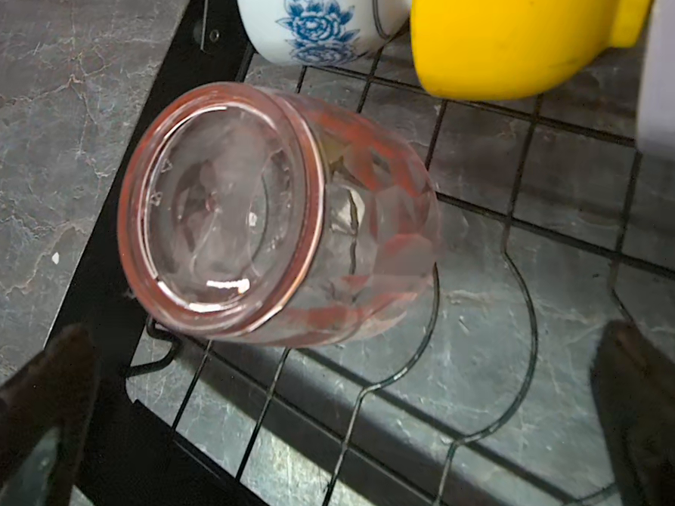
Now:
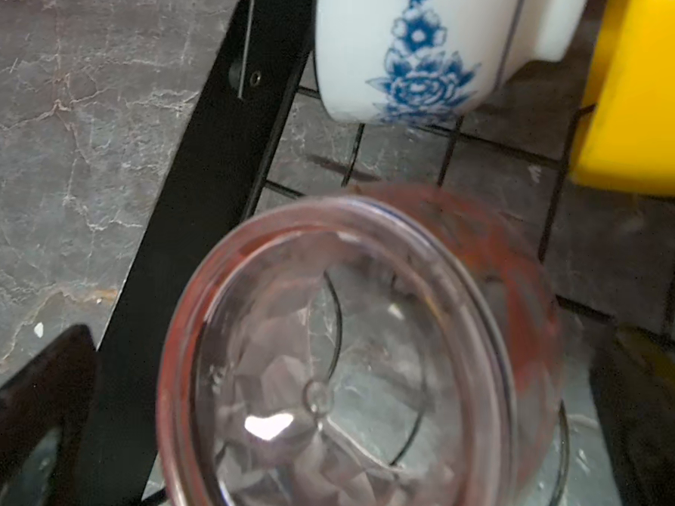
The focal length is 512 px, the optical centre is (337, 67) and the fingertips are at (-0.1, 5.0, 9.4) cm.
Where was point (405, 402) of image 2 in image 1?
[273, 214]
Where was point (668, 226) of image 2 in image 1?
[520, 139]
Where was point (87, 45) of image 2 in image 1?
[96, 29]
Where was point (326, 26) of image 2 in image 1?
out of view
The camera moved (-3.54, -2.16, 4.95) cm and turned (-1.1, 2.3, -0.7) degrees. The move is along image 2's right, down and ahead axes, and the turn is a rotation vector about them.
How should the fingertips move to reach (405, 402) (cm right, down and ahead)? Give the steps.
Same point in image 1: (273, 214)
Lens distortion: small
Corrected for the turn = (273, 214) rotated by (1.1, -2.3, 0.7) degrees = (251, 203)
Parallax in y = 203 - 402 = -199 px
Pixels from centre = 203 - 67 = 136 px
Depth = (focal length * move down - pixels from centre * move ahead) / parallax = (512 * (-2.16) - 136 * 4.95) / (-199) = (-1105.92 - 673.2) / (-199) = -1779.12 / (-199) = 8.9 cm
Right of the camera ≈ 1.2 cm
Down from the camera ≈ 5.5 cm
Offset = (right, down, depth) - fingertips = (1.2, 5.5, 8.9) - (-0.1, 5.0, 9.4) = (1.3, 0.5, -0.5) cm
Between the fingers? yes
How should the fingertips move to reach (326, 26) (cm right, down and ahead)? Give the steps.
Same point in image 1: out of view, so can't triangulate
Estimated depth ≈ 11.6 cm
Right of the camera = (x - centre x) * depth / focal length = (326 - 337) * 11.6 / 512 = -0.2 cm
Down from the camera = (y - centre y) * depth / focal length = (26 - 67) * 11.6 / 512 = -0.9 cm
Offset = (right, down, depth) - fingertips = (-0.2, -0.9, 11.6) - (-0.1, 5.0, 9.4) = (-0.1, -5.9, 2.2) cm
Between the fingers? no
